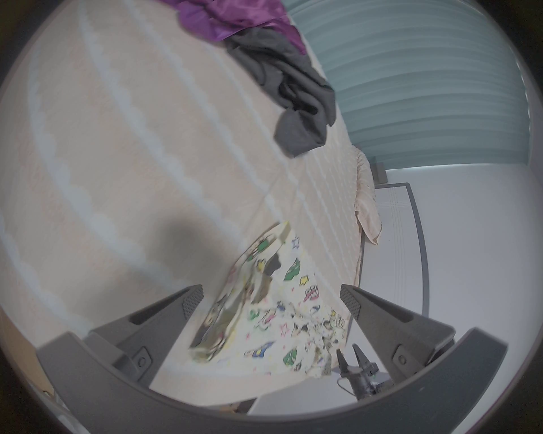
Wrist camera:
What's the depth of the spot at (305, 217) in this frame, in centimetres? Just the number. 29.5
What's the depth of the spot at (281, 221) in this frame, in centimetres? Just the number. 23.1
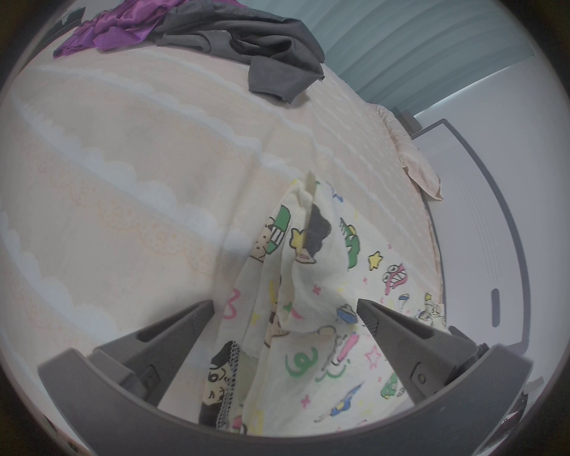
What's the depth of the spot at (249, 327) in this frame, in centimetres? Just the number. 7.6
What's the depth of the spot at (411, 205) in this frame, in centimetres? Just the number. 42.7
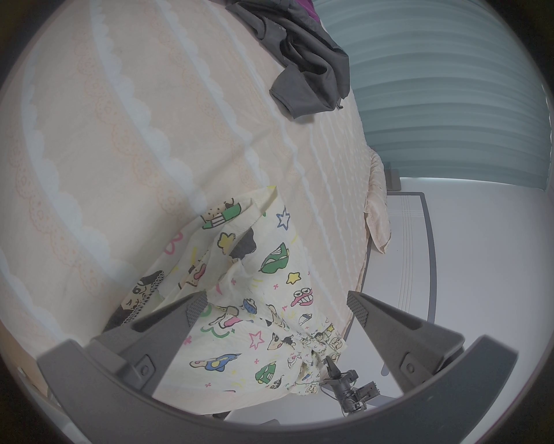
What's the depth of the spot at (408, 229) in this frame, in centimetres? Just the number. 82.5
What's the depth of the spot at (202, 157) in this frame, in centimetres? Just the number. 11.2
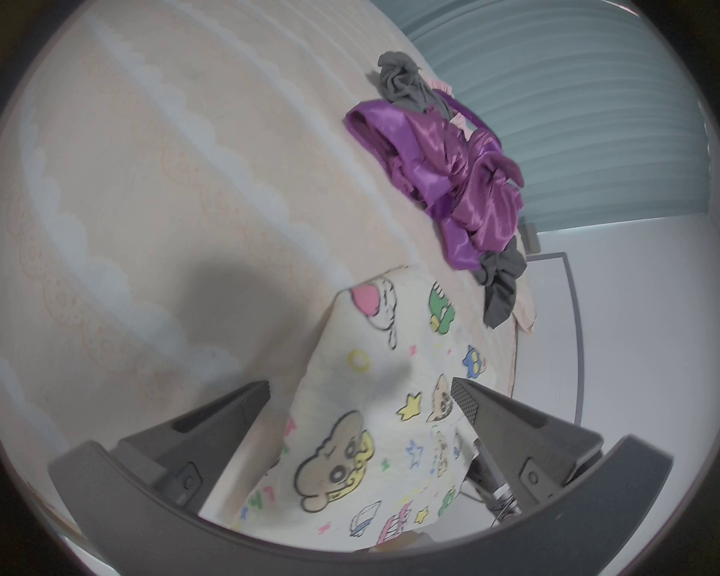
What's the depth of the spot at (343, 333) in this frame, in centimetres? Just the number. 10.4
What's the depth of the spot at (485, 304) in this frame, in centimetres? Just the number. 39.0
